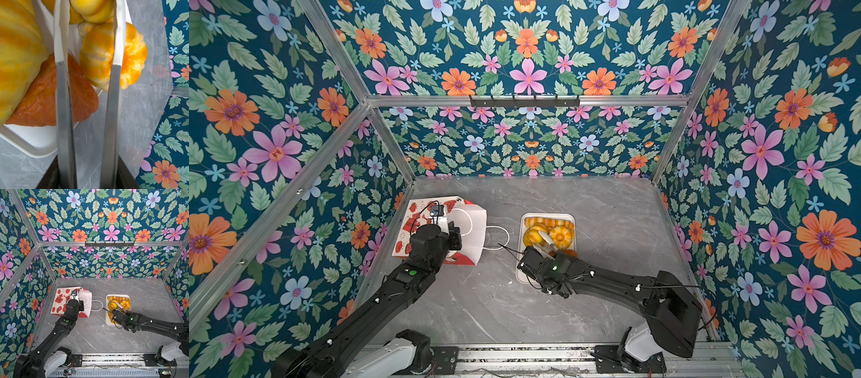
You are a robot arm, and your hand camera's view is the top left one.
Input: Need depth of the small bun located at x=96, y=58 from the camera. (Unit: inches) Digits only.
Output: 5.5
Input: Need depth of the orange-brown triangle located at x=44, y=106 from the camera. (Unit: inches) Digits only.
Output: 5.2
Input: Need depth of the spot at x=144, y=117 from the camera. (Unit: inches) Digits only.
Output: 17.2
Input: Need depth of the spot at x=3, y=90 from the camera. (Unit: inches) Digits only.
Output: 3.5
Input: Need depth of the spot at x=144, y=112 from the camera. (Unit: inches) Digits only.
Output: 17.2
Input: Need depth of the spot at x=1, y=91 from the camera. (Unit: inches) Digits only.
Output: 3.5
